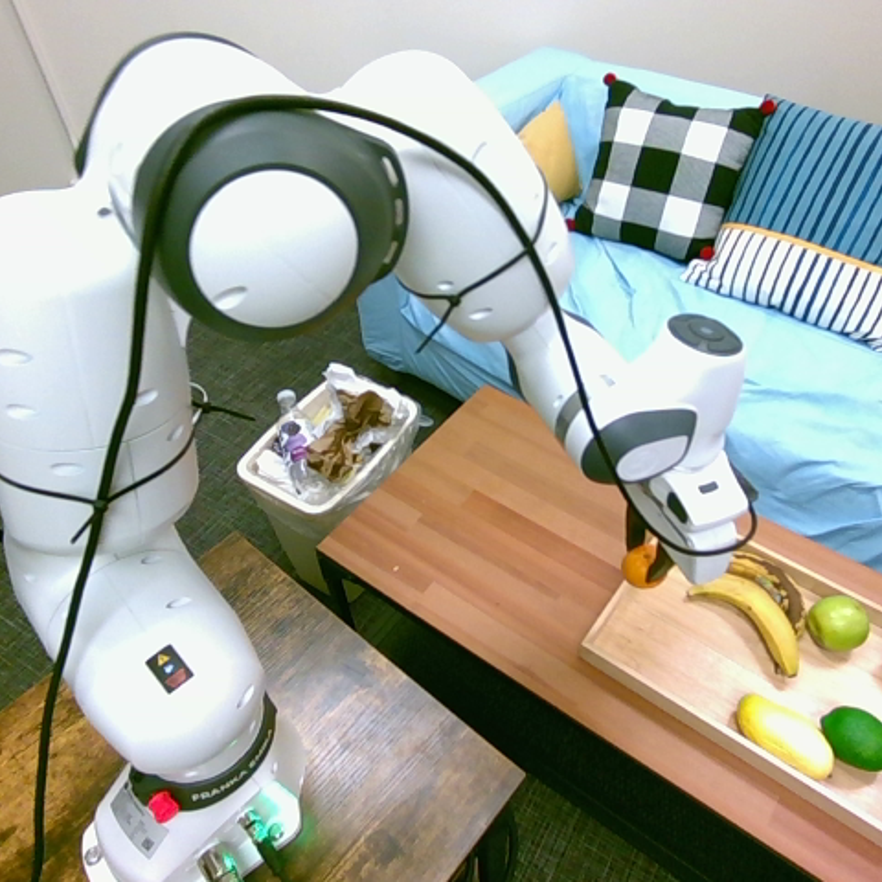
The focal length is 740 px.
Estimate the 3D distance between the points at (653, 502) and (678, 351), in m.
0.219
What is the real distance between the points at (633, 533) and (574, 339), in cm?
30.2
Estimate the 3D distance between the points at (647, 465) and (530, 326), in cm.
23.3
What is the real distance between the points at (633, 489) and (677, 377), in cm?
23.1
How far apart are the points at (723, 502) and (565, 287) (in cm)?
34.5
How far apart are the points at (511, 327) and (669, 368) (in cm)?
22.3
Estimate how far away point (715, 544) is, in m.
0.737
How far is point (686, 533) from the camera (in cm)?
76.8
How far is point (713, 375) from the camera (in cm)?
64.9
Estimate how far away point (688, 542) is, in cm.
76.5
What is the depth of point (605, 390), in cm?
66.1
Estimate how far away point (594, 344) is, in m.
0.710
